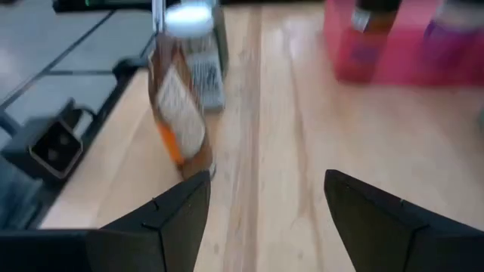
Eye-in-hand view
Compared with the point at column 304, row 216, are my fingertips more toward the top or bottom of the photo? top
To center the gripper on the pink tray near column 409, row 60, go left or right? right
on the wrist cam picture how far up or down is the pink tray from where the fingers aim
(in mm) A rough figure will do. up: 42 mm
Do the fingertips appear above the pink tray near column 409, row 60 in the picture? no
